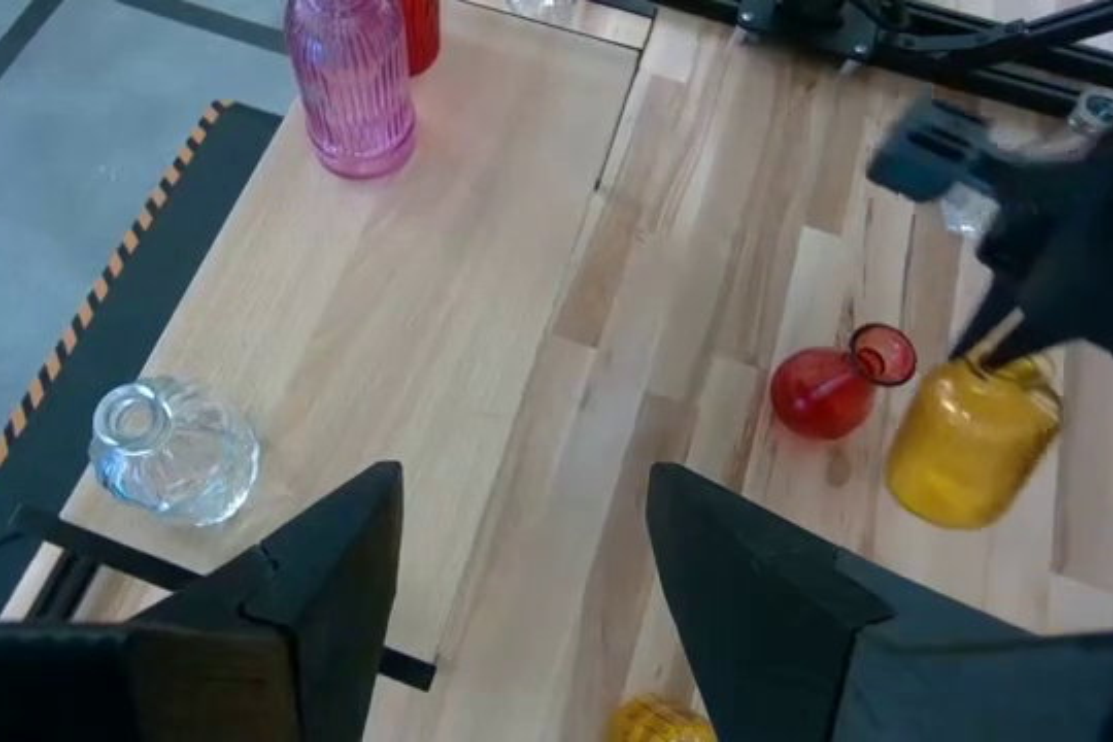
A rope from the camera is just long enough to reach the yellow vase at (980,425). Would it reach the round red vase at (825,384) too?
1) yes
2) no
2
After rotating the image a quarter turn to the right, would the yellow vase at (980,425) sit below or above the ribbed red vase at (425,50)?
1) above
2) below
2
Using a heat-style depth colormap where near is light and far is dark, would the yellow vase at (980,425) or the round red vase at (825,384) be the lighter patch? Choose the round red vase at (825,384) or the yellow vase at (980,425).
1) the round red vase
2) the yellow vase
2
If a pointer landed on the ribbed red vase at (425,50) when it was meant for the yellow vase at (980,425), which direction would correct it, left or right?
1) right
2) left
1
If a scanner read this picture from top to bottom, which of the pink vase at (343,31) or the round red vase at (825,384) would get scanned first?
1) the round red vase
2) the pink vase
2
Would pulling the pink vase at (343,31) to the left bring it closer to the centre of the photo?
1) yes
2) no
2
